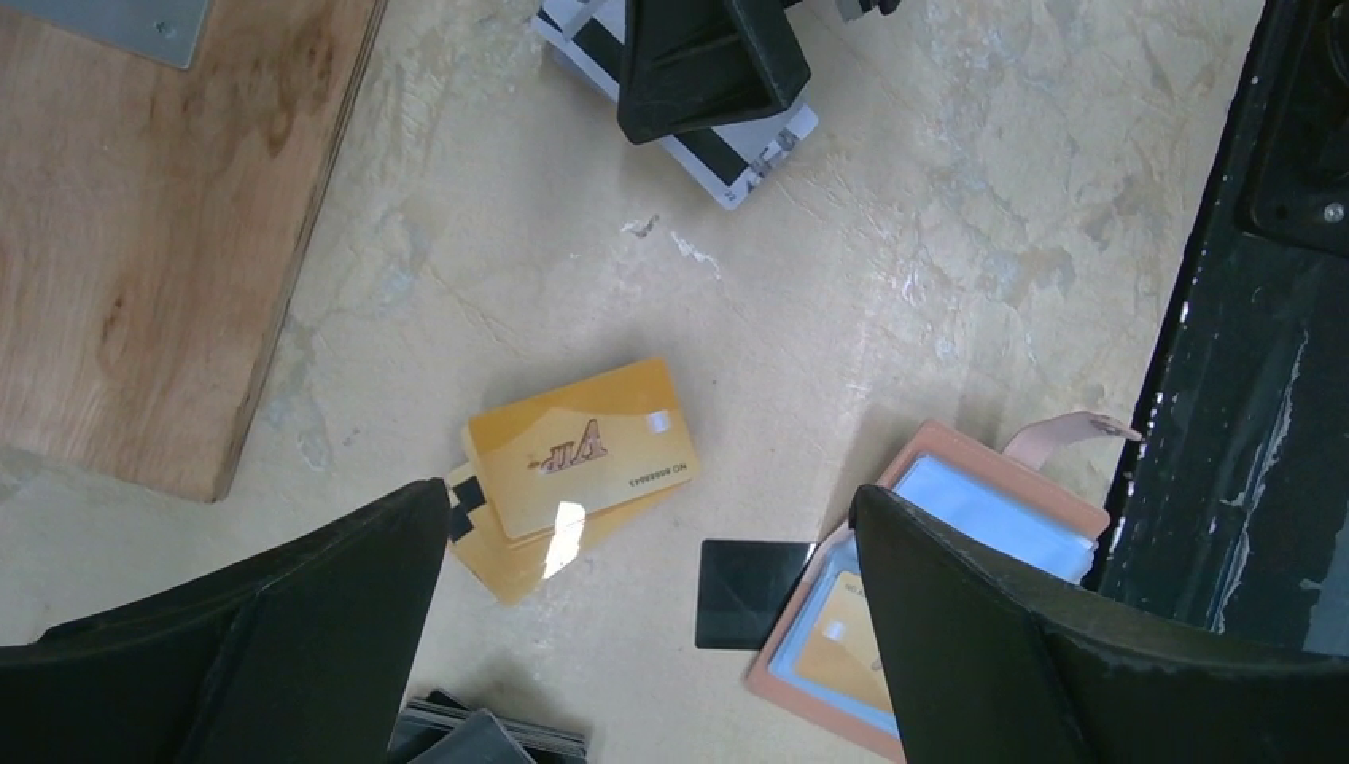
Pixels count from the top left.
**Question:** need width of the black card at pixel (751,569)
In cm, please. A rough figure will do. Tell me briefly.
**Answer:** The black card at pixel (751,569): about 4 centimeters.

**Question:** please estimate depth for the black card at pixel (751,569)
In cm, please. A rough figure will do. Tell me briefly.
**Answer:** 33 centimeters, roughly.

